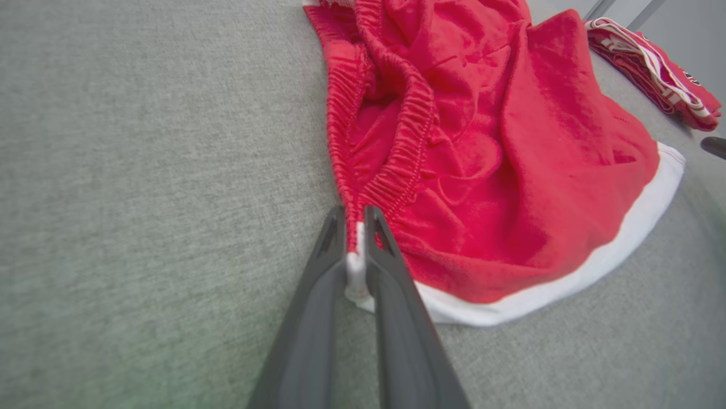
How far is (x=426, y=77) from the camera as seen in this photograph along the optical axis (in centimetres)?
13.0

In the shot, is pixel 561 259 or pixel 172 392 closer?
pixel 172 392

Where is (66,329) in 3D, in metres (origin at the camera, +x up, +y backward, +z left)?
(-0.036, -0.071, 0.081)

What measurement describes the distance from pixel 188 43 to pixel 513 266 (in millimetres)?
184

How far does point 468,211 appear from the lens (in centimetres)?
12.3

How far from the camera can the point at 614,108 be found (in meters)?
0.22

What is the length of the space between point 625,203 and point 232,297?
0.21 meters

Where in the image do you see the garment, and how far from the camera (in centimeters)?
(498, 170), 13.8 centimeters

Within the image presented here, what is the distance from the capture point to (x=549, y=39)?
0.19 metres

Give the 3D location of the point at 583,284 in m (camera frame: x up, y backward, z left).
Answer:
(-0.041, -0.126, -0.104)

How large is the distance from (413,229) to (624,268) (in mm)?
129

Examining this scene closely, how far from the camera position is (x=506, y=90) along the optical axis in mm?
167

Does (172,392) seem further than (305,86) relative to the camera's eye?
No

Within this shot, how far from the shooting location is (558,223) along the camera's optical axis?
0.11m

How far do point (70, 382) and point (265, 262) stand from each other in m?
0.06

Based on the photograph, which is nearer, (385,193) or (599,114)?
(385,193)

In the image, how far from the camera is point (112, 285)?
0.08 meters

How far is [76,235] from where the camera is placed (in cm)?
8.2
